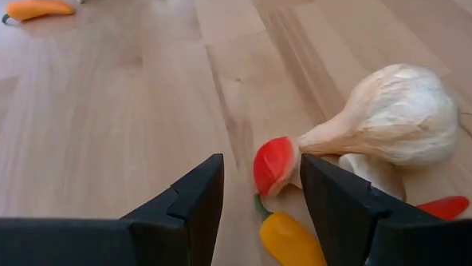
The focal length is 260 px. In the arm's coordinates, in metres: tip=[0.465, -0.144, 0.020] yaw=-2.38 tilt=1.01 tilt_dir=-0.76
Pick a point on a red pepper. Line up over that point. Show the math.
Red pepper: pixel (446, 208)
Going straight down, the gripper lands at: (263, 172)
Error right in the image ≈ 0.075 m
Error up in the image ≈ -0.015 m
Image right, in the arm's axes = (cos(yaw), sin(yaw)) = (cos(-2.38), sin(-2.38)) = (-0.724, -0.690)
Image up, in the arm's axes = (-sin(yaw), cos(yaw)) = (0.690, -0.724)
Move = error right × image right + error up × image up = 0.075 × (-0.724, -0.690) + (-0.015) × (0.690, -0.724) = (-0.065, -0.041) m
New position = tip + move = (0.465, -0.144) + (-0.065, -0.041) = (0.400, -0.185) m
Length of the move = √((-0.065)² + (-0.041)²) = 0.077 m
Lined up already (within 0.02 m)? 0.077 ≥ 0.02, so no
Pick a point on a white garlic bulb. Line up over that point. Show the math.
White garlic bulb: pixel (397, 126)
Going straight down, the gripper lands at: (263, 172)
Error right in the image ≈ 0.053 m
Error up in the image ≈ 0.008 m
Image right, in the arm's axes = (cos(yaw), sin(yaw)) = (cos(-2.38), sin(-2.38)) = (-0.724, -0.690)
Image up, in the arm's axes = (-sin(yaw), cos(yaw)) = (0.690, -0.724)
Move = error right × image right + error up × image up = 0.053 × (-0.724, -0.690) + 0.008 × (0.690, -0.724) = (-0.033, -0.042) m
New position = tip + move = (0.465, -0.144) + (-0.033, -0.042) = (0.432, -0.186) m
Length of the move = √((-0.033)² + (-0.042)²) = 0.053 m
Lined up already (within 0.02 m)? 0.053 ≥ 0.02, so no
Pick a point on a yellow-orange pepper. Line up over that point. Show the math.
Yellow-orange pepper: pixel (289, 238)
Going straight down, the gripper lands at: (263, 172)
Error right in the image ≈ 0.009 m
Error up in the image ≈ -0.025 m
Image right, in the arm's axes = (cos(yaw), sin(yaw)) = (cos(-2.38), sin(-2.38)) = (-0.724, -0.690)
Image up, in the arm's axes = (-sin(yaw), cos(yaw)) = (0.690, -0.724)
Move = error right × image right + error up × image up = 0.009 × (-0.724, -0.690) + (-0.025) × (0.690, -0.724) = (-0.024, 0.012) m
New position = tip + move = (0.465, -0.144) + (-0.024, 0.012) = (0.441, -0.132) m
Length of the move = √((-0.024)² + 0.012²) = 0.027 m
Lined up already (within 0.02 m)? 0.027 ≥ 0.02, so no
